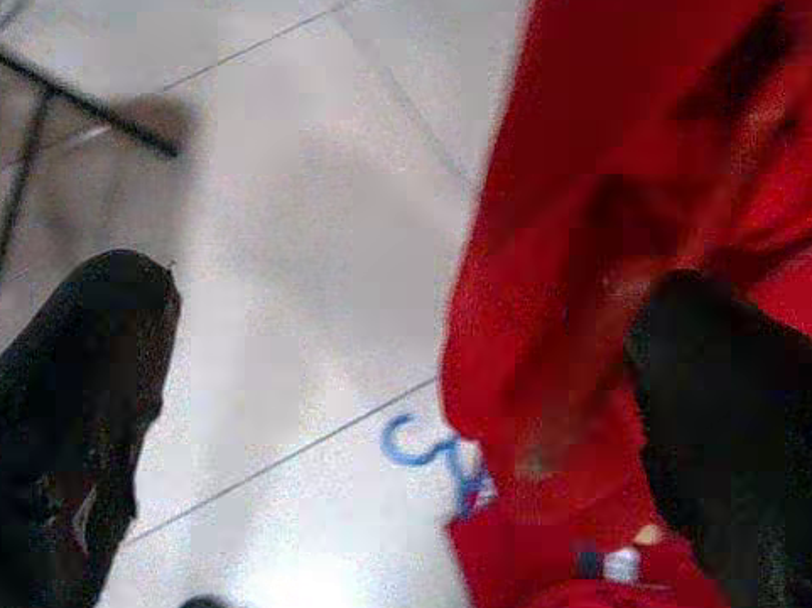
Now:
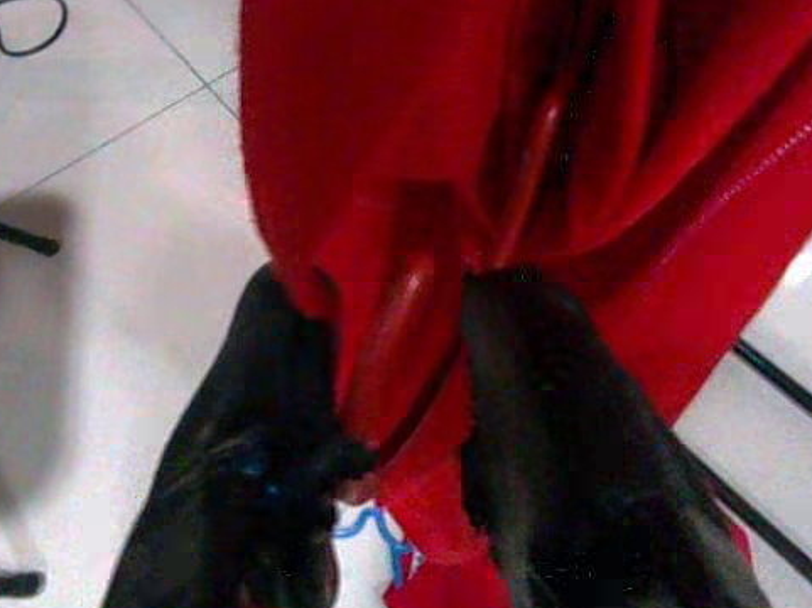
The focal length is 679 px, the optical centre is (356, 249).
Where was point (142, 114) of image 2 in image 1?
[271, 30]
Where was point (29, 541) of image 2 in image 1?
hidden
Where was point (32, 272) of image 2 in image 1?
[154, 173]
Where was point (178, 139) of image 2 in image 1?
[303, 59]
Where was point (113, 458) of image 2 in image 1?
[208, 357]
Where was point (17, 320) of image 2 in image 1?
[135, 216]
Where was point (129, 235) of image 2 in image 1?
[245, 148]
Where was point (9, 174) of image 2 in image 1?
[141, 77]
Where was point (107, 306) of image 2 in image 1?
[217, 214]
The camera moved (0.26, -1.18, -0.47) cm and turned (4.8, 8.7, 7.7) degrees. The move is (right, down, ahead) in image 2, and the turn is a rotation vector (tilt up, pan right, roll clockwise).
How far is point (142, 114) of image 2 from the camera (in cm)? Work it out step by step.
Same point in image 1: (271, 30)
Lens distortion: small
Corrected for the turn = (271, 30) rotated by (-4.8, -8.7, -7.7) degrees = (141, 105)
Parallax in y = 105 - 114 = -9 px, too small to triangulate
Depth ≈ 96.0 cm
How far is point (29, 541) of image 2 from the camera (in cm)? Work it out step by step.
Same point in image 1: hidden, so can't triangulate
Depth ≈ 71.8 cm
